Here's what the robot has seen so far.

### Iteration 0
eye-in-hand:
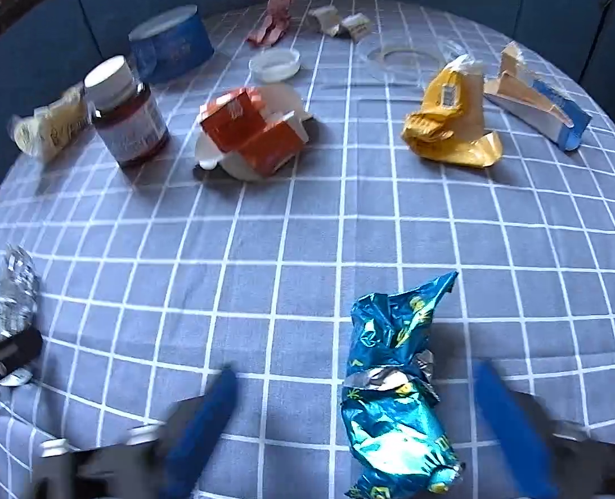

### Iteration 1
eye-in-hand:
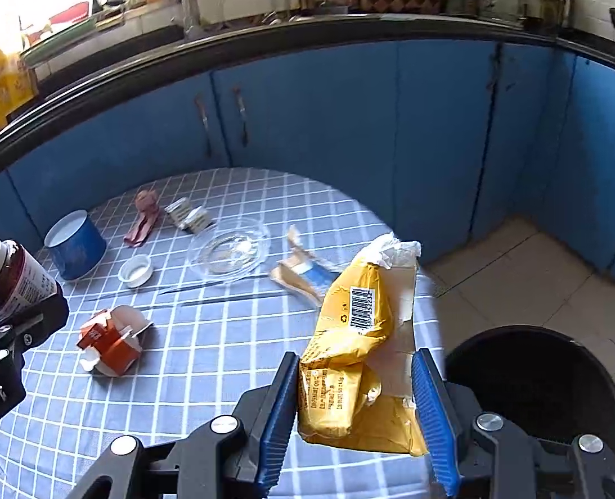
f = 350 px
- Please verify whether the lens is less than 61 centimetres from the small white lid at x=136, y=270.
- Yes
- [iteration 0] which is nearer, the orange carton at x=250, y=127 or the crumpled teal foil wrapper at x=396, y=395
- The crumpled teal foil wrapper
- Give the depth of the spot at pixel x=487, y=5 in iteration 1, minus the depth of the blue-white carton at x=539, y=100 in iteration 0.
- 79.6 centimetres
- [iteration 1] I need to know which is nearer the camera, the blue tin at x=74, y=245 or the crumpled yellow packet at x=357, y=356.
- The crumpled yellow packet
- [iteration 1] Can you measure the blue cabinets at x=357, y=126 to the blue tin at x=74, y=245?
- Approximately 56.4 centimetres
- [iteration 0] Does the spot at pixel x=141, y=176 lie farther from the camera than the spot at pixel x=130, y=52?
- No
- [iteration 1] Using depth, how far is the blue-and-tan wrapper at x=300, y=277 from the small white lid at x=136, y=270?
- Approximately 20.3 centimetres
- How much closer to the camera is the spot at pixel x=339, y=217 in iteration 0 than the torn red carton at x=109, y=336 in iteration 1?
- 9.5 centimetres
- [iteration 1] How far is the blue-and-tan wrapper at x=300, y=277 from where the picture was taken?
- Approximately 28.3 centimetres
